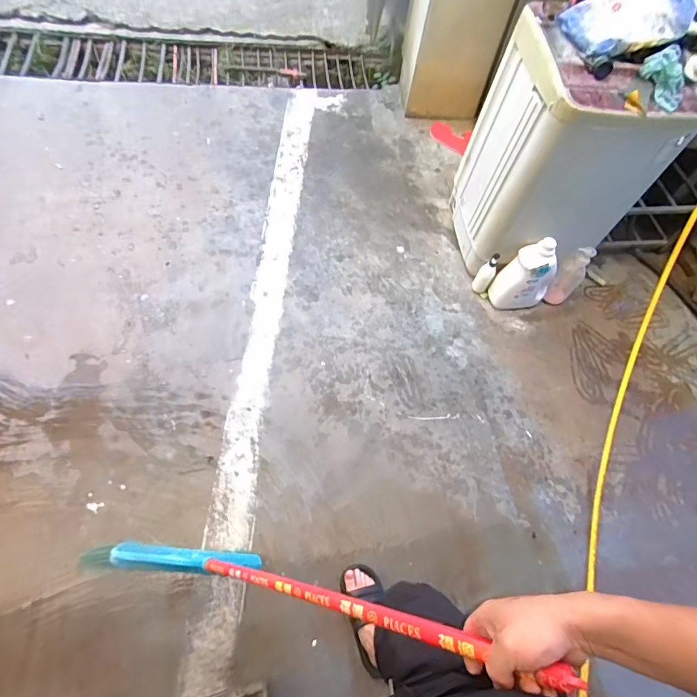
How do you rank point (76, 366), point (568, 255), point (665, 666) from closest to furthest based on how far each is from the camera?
point (665, 666)
point (76, 366)
point (568, 255)

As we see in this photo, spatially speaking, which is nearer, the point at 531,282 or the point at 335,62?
the point at 531,282

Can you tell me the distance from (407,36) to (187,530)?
242.3 cm

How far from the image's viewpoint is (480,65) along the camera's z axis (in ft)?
6.46

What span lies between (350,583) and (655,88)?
165.0cm

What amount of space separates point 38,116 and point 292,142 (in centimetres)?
111.7

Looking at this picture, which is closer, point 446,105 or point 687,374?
point 687,374

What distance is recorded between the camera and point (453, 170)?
2069 millimetres

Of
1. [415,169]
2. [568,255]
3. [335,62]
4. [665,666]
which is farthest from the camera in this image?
[335,62]

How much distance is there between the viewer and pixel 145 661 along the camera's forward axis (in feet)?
3.81

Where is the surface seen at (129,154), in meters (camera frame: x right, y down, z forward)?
(-0.973, -0.867, 1.873)

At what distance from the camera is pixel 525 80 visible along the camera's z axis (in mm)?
1249

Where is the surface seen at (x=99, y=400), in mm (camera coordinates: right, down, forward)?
(-832, 171, 1449)

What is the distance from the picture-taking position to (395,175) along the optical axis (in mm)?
2055

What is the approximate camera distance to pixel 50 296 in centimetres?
157.8

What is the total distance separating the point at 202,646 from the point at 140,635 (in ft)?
0.55

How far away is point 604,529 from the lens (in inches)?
53.95

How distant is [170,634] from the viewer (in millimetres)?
1193

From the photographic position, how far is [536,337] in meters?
1.72

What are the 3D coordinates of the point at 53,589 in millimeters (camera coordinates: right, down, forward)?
(-812, 665, 1219)

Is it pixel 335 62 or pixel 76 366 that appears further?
pixel 335 62

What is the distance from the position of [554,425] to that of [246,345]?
118.4 centimetres

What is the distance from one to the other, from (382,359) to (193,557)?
0.91 metres
